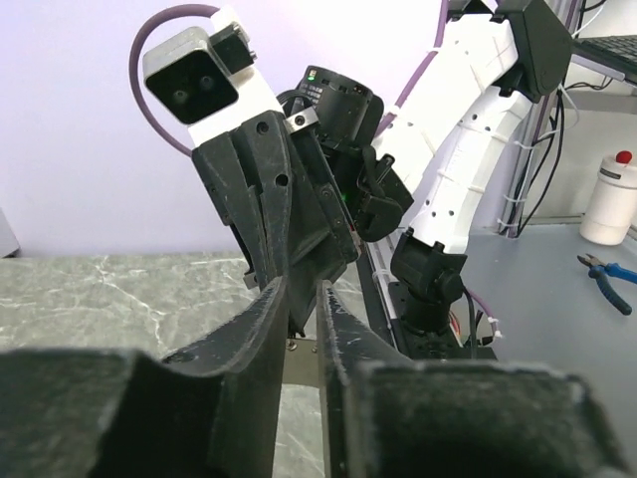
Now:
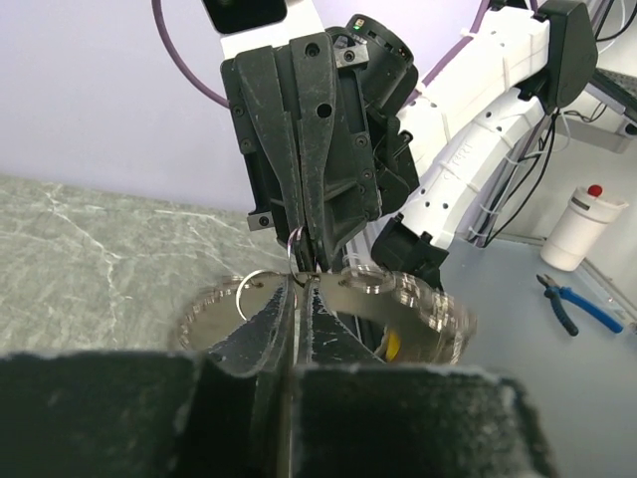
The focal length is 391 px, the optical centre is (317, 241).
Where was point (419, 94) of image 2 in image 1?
[394, 116]
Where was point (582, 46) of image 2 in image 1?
[550, 33]
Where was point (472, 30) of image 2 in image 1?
[435, 44]
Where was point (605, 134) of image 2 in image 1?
[621, 98]
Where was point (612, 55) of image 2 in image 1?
[610, 15]
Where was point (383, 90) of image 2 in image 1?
[349, 130]
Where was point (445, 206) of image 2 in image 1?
[451, 213]
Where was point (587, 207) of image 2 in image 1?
[618, 176]
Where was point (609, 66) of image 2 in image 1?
[607, 30]
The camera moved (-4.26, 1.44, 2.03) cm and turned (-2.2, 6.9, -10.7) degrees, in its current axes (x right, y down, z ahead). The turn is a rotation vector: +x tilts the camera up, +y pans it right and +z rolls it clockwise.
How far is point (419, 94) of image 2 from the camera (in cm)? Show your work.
Same point in image 1: (394, 116)
Lens distortion: small
Without the rotation = (394, 116) rotated by (2.2, -6.9, 10.7) degrees = (370, 114)
Shift in x = 370 - 419 = -49 px
Pixels from centre = 370 - 317 = 53 px
Depth = (focal length * move right - pixels from centre * move ahead) / shift = (391 * (-4.26) - 53 * 2.03) / (-49) = (-1665.66 - 107.59) / (-49) = -1773.25 / (-49) = 36.2 cm
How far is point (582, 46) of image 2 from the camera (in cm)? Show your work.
Same point in image 1: (550, 33)
Lens distortion: small
Without the rotation = (550, 33) rotated by (2.2, -6.9, 10.7) degrees = (527, 69)
Shift in x = 527 - 582 = -55 px
Pixels from centre = 527 - 317 = 210 px
Depth = (focal length * move right - pixels from centre * move ahead) / shift = (391 * (-4.26) - 210 * 2.03) / (-55) = (-1665.66 - 426.3) / (-55) = -2091.96 / (-55) = 38.0 cm
